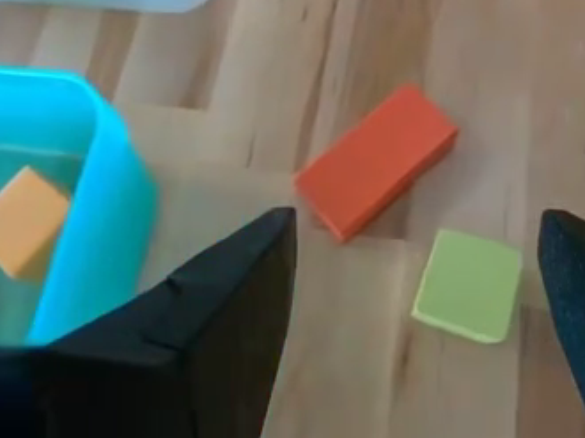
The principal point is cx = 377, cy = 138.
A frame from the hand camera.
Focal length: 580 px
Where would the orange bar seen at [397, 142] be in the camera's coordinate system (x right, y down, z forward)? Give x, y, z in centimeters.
(0.8, 0.2, 22.1)
